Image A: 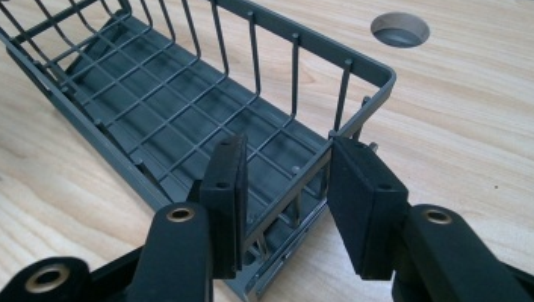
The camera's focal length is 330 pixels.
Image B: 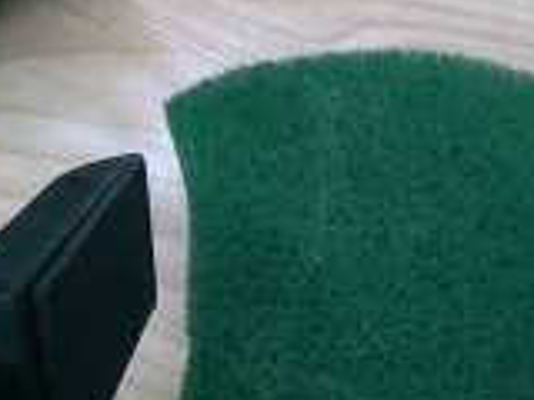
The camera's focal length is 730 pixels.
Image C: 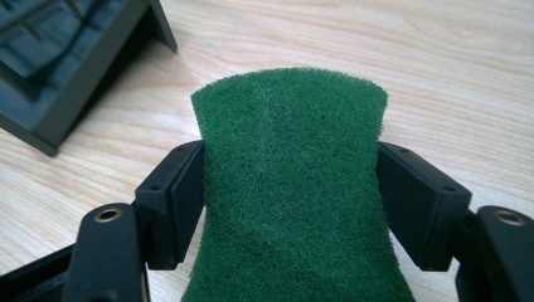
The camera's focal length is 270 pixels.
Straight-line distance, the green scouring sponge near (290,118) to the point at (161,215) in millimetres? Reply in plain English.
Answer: Estimated: 47 millimeters.
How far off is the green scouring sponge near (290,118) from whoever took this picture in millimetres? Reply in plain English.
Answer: Approximately 87 millimeters.
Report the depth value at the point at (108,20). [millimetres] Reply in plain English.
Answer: Maybe 133 millimeters.
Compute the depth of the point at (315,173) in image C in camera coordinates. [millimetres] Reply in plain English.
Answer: 83 millimeters.
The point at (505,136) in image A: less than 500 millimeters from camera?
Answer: Yes
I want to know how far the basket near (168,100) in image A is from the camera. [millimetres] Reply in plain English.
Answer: The basket near (168,100) in image A sits about 238 millimeters away.
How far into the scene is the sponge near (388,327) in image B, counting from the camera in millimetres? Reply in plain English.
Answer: Its depth is about 89 millimeters.
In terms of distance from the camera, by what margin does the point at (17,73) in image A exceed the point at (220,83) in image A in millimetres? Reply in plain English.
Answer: The gap is 61 millimeters.
